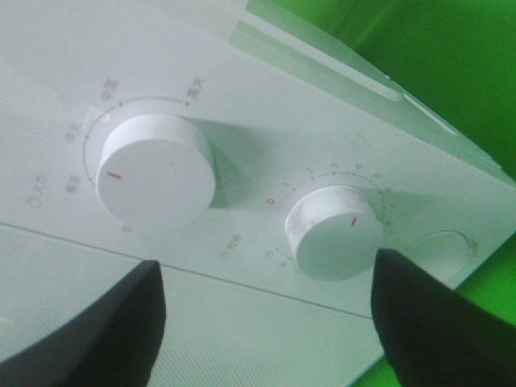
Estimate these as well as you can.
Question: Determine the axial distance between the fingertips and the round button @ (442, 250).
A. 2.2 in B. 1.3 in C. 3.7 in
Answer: A. 2.2 in

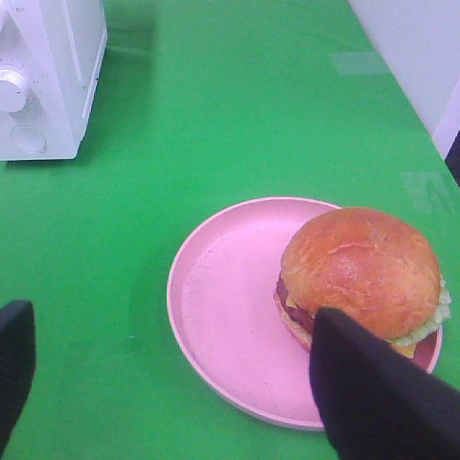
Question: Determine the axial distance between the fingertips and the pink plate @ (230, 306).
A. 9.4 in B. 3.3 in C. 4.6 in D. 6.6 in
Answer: A. 9.4 in

